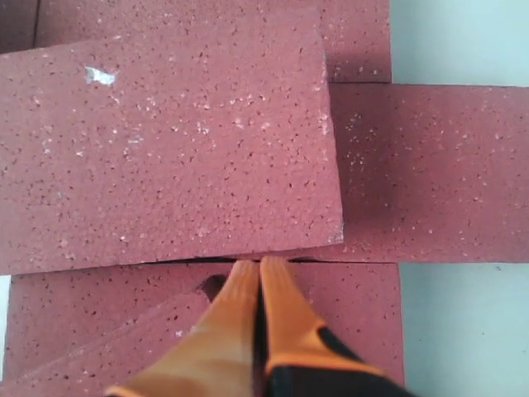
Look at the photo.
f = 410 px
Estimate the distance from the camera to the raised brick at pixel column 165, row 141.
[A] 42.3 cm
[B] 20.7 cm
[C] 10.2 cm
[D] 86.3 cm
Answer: B
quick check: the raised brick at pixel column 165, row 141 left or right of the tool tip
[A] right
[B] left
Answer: B
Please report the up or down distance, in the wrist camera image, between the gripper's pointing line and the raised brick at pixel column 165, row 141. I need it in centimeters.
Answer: up 1.9 cm
